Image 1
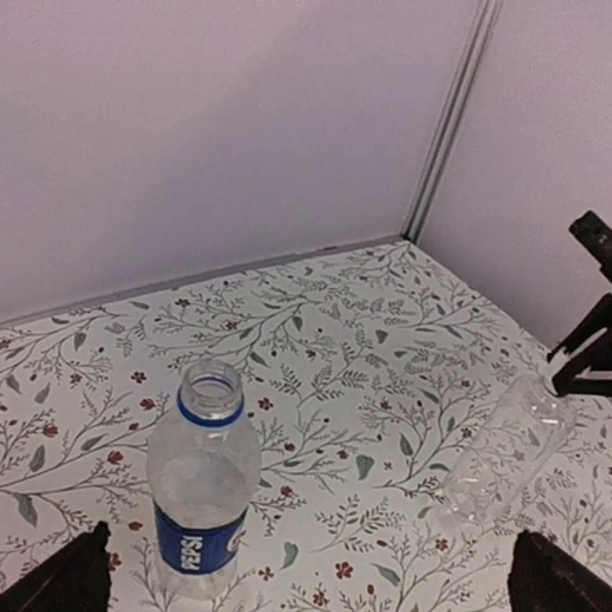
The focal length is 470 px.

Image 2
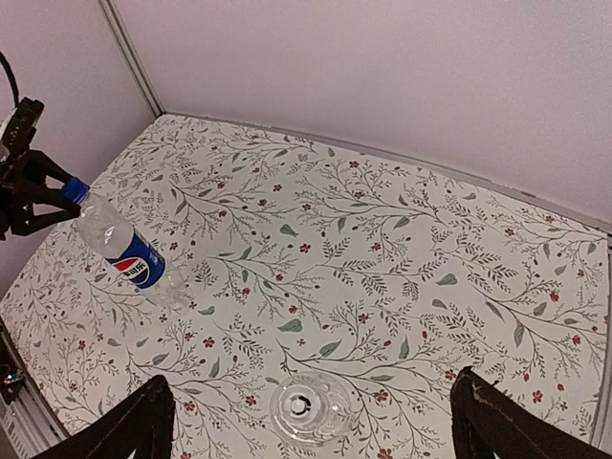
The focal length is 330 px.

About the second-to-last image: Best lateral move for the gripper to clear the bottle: right.
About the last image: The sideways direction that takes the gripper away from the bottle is right.
